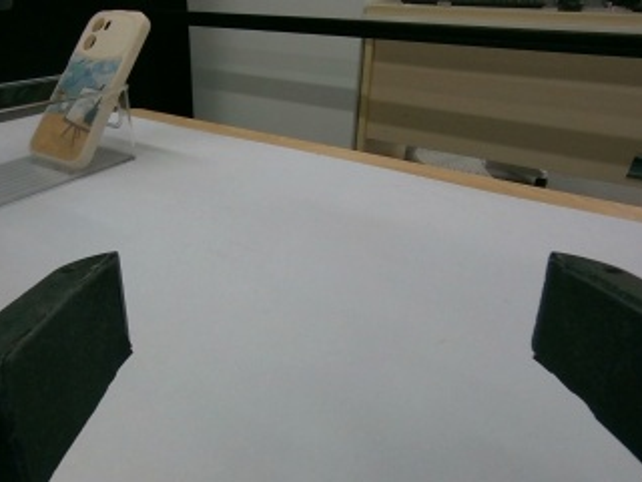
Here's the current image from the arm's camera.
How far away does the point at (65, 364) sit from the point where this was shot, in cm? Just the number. 6.6
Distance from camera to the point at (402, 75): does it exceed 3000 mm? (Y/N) N
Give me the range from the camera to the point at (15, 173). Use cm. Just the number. 36.7
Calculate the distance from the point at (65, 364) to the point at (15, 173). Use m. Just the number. 0.388
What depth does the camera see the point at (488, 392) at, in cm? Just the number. 20.1
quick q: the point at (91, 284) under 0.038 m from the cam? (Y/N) N
